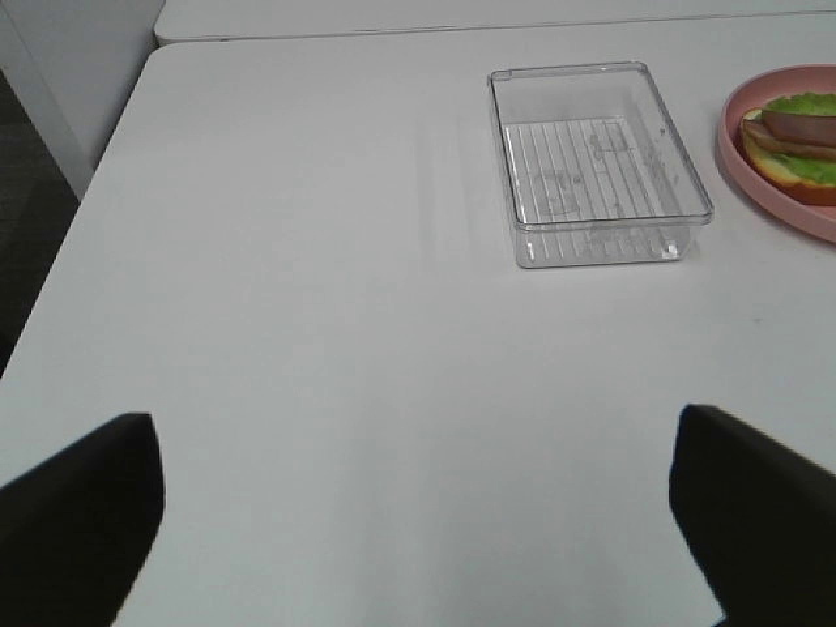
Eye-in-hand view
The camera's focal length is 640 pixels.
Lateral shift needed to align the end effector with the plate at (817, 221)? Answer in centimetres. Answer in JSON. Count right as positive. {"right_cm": 28.8}
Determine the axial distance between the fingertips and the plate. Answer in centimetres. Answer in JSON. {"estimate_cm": 33.9}
